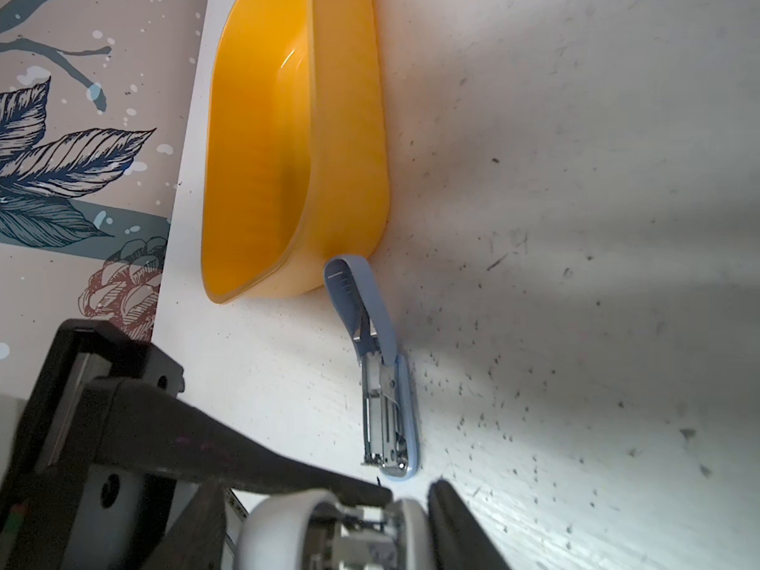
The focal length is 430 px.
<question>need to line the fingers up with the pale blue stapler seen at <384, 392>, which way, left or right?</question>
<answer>right</answer>
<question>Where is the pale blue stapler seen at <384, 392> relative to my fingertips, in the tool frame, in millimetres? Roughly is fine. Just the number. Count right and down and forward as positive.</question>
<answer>+33, +68, +105</answer>
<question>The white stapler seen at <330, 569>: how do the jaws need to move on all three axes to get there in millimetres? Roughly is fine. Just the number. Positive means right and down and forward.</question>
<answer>+2, +2, -12</answer>
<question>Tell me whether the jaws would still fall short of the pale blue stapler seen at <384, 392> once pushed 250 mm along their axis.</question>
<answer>No.</answer>
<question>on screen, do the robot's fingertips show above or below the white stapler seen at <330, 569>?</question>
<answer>Above.</answer>
